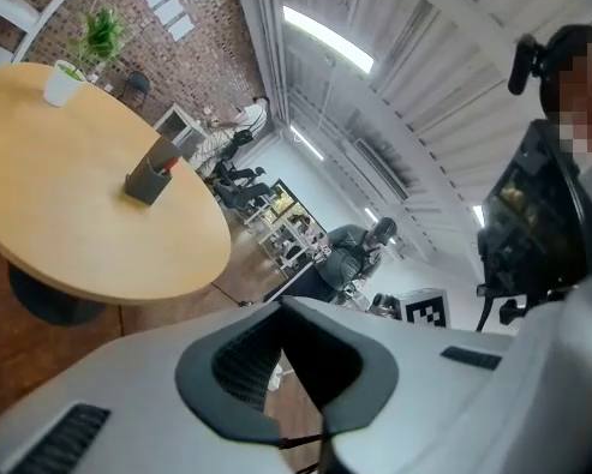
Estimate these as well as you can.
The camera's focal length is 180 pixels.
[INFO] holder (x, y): [149, 180]
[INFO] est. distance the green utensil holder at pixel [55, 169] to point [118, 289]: can't see any green utensil holder
